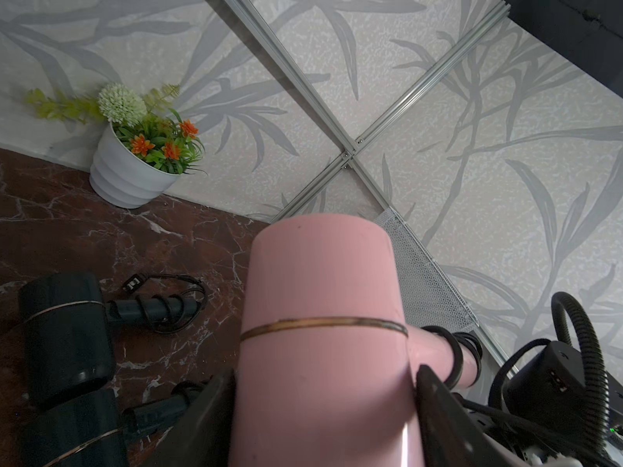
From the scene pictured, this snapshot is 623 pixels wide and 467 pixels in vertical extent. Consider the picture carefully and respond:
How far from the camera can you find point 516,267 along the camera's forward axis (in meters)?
0.63

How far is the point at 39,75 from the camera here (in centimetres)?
40.4

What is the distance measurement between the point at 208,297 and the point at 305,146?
0.47 m

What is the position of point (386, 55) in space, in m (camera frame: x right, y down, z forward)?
(0.196, -0.434, 0.664)

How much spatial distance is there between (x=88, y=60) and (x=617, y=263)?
1.08 m

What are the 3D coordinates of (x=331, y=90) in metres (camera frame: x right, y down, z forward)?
(0.055, -0.346, 0.671)

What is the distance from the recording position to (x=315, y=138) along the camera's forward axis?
0.78 meters

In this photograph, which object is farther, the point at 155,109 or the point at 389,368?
the point at 155,109

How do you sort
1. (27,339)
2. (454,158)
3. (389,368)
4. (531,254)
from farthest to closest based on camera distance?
(454,158) > (531,254) > (27,339) > (389,368)

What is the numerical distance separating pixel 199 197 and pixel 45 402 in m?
0.53

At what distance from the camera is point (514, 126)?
2.220 feet

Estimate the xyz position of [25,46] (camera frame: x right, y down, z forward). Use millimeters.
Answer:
(-377, -233, 376)

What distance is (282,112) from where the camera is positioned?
0.66 meters

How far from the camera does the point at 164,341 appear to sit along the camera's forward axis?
1.377ft

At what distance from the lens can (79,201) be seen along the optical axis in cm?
45.7

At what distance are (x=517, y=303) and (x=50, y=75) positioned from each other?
1.00m

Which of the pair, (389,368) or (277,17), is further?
(277,17)

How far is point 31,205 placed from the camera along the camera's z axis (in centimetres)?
39.9

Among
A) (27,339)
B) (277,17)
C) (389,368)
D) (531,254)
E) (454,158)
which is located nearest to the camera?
(389,368)

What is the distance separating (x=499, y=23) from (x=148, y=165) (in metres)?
0.99

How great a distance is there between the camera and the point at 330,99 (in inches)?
27.29

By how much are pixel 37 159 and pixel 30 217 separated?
4.61 inches

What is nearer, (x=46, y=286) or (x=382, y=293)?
(x=382, y=293)
